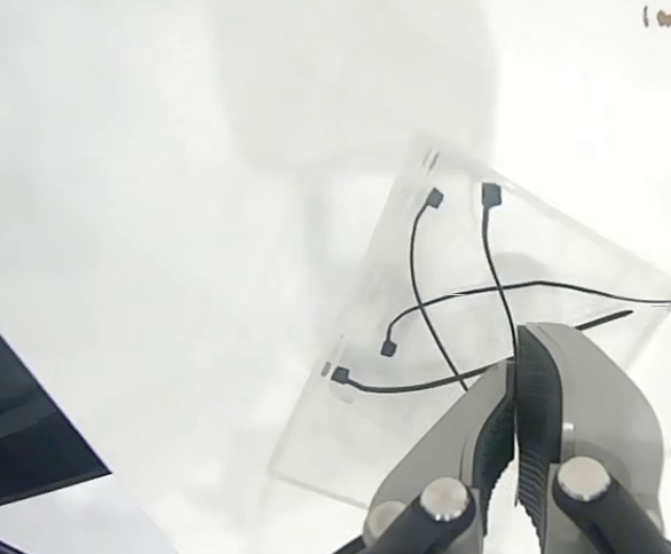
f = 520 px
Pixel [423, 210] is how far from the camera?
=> I'd estimate 15.2cm.
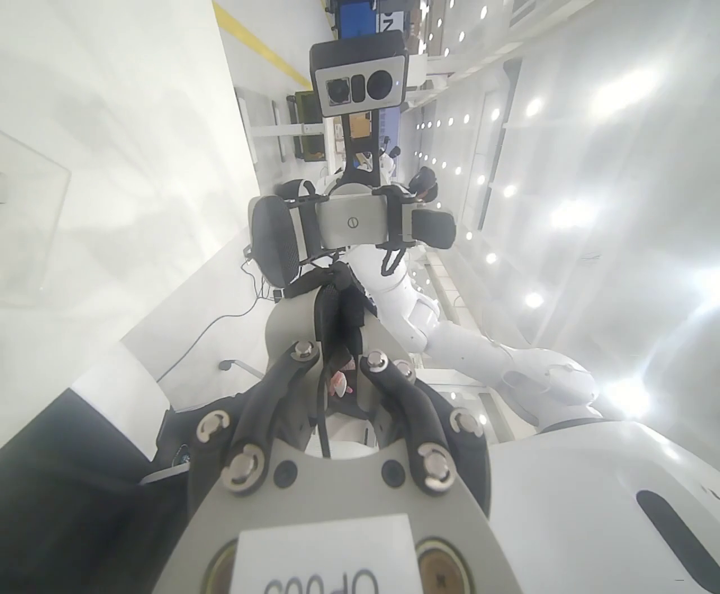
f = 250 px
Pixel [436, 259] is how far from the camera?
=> I'd estimate 687.1cm.
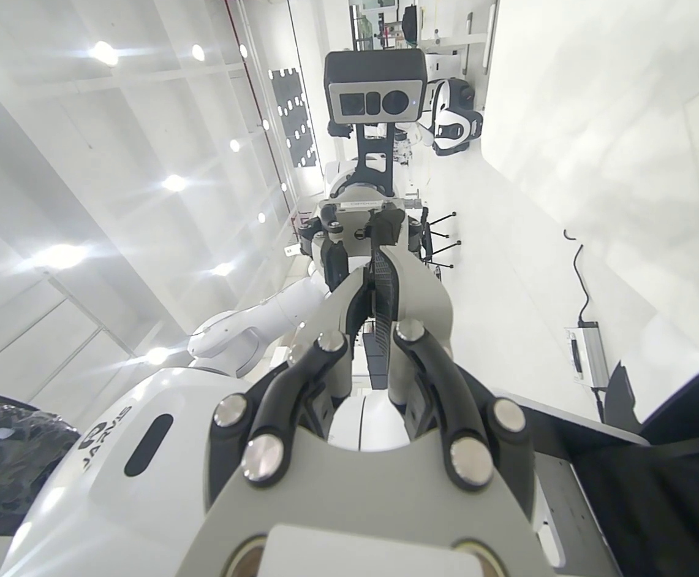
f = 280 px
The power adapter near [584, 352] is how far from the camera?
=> I'd estimate 114.8cm.
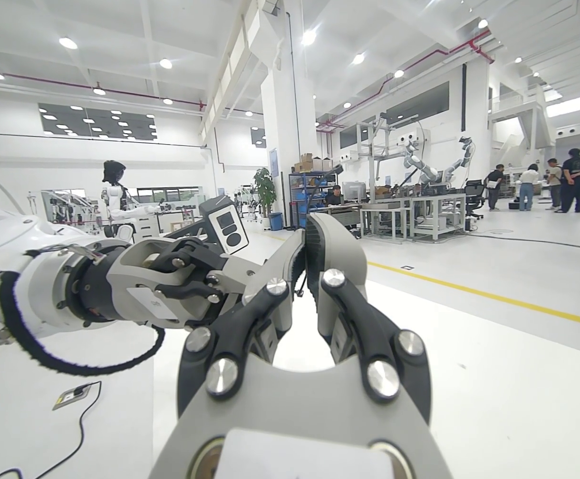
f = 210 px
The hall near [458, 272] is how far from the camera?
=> I'd estimate 221.4cm.
